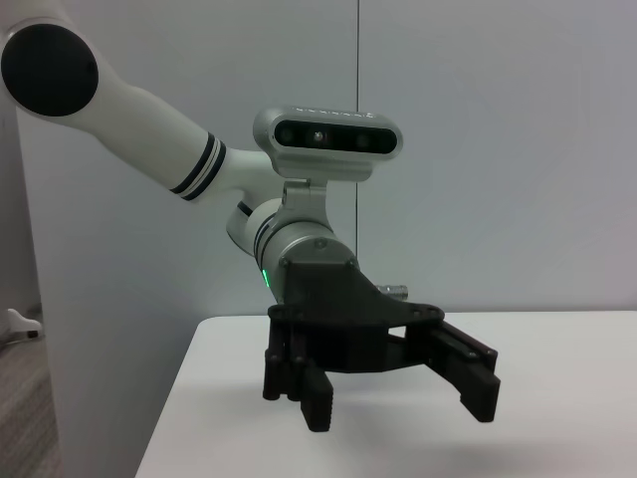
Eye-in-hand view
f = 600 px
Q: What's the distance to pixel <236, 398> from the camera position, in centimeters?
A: 58.8 centimeters from the camera.
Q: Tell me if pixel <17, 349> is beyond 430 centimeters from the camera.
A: No.
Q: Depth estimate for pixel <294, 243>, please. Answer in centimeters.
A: 42.0 centimeters from the camera.
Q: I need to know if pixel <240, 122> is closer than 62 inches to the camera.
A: Yes.
